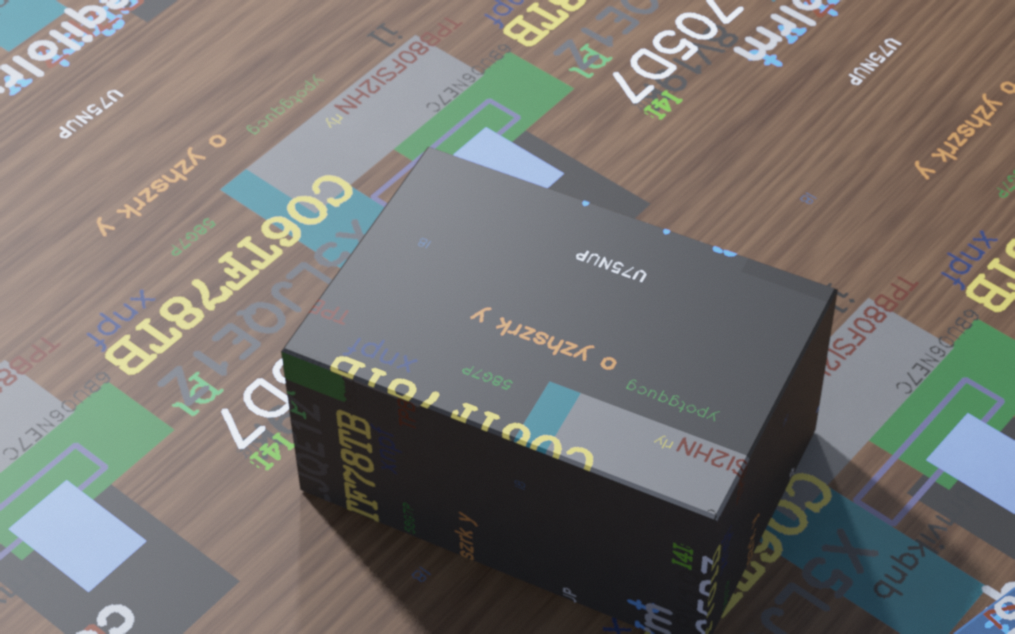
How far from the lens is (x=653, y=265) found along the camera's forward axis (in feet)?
1.835

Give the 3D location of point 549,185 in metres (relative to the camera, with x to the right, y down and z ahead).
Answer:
(0.012, -0.039, 0.660)

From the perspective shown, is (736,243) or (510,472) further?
(736,243)

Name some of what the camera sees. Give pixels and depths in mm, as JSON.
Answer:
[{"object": "box", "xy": [559, 392], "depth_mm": 533}]

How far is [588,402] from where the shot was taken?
20.91 inches

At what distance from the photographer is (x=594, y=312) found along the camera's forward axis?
0.549 m

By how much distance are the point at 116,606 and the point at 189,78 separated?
0.638 ft

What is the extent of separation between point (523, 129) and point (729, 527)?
0.189 metres

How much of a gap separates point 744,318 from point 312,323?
0.107 metres

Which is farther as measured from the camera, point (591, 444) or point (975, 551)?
point (975, 551)

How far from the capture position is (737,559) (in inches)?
21.81

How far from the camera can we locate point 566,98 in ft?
2.243

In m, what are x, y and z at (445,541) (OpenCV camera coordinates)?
(-0.016, 0.058, 0.572)

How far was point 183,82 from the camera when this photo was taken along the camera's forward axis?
0.690 meters

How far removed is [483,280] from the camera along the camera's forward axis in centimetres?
55.6

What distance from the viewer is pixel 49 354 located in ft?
2.033

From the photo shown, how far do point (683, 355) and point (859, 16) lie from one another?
20.9 centimetres

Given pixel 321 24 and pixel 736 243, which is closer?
pixel 736 243
